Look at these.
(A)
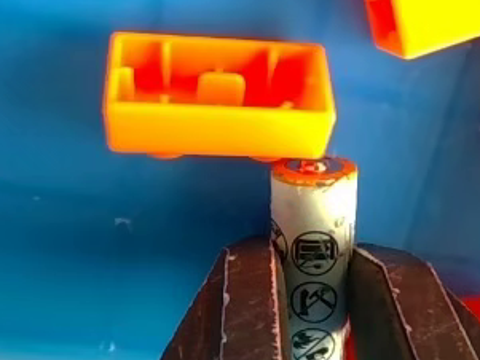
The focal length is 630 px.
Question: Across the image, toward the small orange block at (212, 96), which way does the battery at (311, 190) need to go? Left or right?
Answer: Left

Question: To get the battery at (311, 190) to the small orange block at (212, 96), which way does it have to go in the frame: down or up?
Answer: Up

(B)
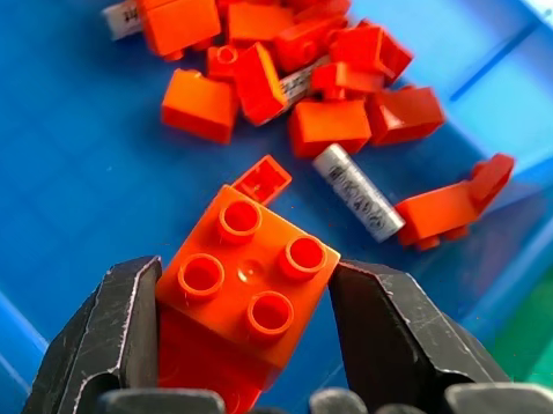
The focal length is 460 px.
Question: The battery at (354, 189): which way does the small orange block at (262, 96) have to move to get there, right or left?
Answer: Right

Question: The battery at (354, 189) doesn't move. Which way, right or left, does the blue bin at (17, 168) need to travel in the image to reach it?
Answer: Right

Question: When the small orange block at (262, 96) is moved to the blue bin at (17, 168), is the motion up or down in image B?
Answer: Down

